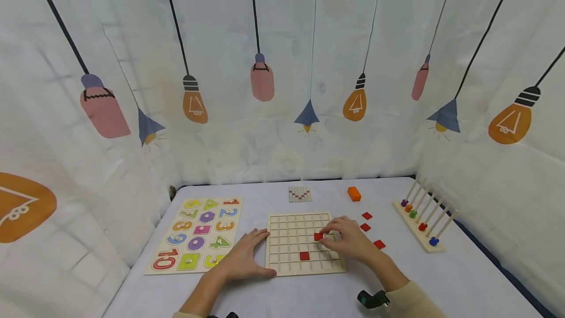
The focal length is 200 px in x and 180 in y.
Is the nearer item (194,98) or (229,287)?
(229,287)

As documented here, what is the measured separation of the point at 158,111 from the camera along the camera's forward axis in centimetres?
66.5

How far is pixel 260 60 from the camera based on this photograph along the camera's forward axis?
2.026 ft

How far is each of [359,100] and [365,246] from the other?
505 millimetres

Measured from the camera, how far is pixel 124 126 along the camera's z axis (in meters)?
0.484

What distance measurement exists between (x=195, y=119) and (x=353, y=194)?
0.645 metres

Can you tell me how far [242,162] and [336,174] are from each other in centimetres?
41.0

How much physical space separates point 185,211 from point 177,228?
7.4 centimetres

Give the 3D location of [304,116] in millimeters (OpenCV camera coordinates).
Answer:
(48, -167, 716)

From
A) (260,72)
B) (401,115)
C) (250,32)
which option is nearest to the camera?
(250,32)

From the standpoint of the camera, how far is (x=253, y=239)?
0.590 m

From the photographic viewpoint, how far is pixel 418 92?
709 millimetres

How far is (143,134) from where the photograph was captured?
0.626 m

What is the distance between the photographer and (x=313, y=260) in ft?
1.926

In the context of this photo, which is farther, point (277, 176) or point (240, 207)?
point (277, 176)

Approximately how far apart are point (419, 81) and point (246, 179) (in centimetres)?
75.3

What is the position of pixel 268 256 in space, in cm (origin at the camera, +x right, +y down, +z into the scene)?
(-6.4, 31.3, 59.0)

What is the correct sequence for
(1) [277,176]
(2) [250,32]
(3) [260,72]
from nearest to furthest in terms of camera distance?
1. (2) [250,32]
2. (3) [260,72]
3. (1) [277,176]

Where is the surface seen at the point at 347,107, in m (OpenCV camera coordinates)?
(0.197, -0.199, 0.714)

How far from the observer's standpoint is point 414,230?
25.77 inches

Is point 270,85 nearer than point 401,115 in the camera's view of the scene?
Yes

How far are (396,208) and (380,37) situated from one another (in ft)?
2.031

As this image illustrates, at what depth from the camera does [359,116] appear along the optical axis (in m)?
0.742
